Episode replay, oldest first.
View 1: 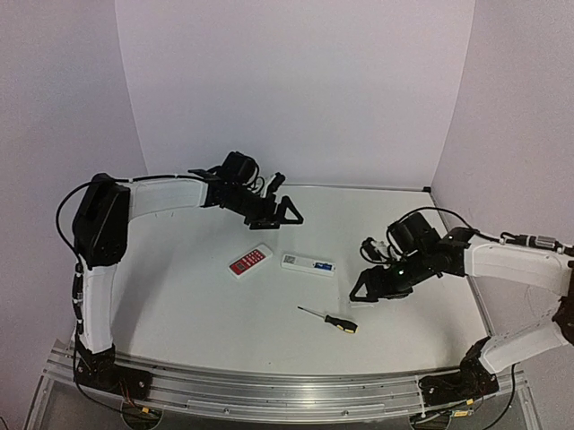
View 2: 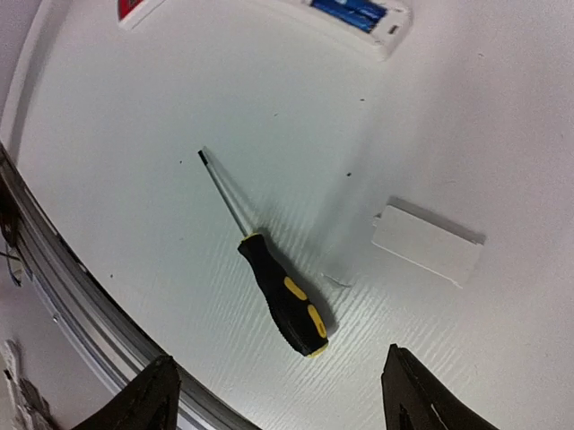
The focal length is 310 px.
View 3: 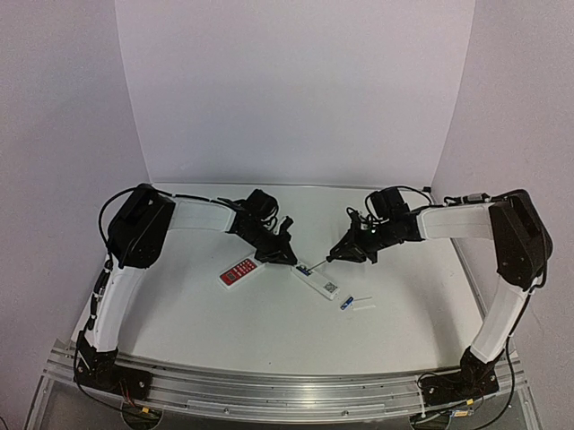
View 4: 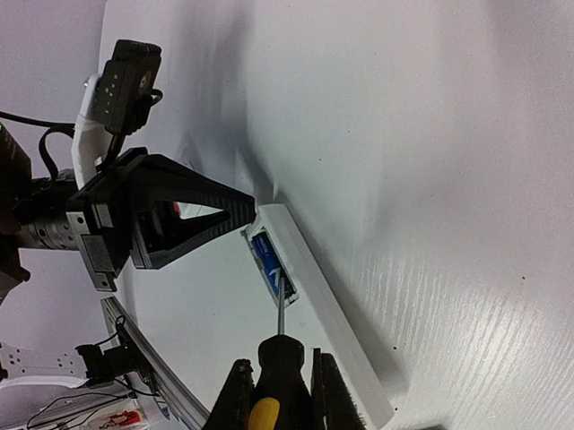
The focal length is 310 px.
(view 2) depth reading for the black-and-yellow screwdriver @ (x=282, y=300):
17.6 cm
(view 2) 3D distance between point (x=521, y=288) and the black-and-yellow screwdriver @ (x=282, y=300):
14.3 cm
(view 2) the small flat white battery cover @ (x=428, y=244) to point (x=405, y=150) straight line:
5.4 cm
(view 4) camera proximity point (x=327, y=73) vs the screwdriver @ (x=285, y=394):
the screwdriver @ (x=285, y=394)
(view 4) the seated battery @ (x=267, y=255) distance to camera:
18.7 cm
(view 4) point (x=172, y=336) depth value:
40.6 cm
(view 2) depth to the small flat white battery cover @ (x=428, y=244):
15.8 cm
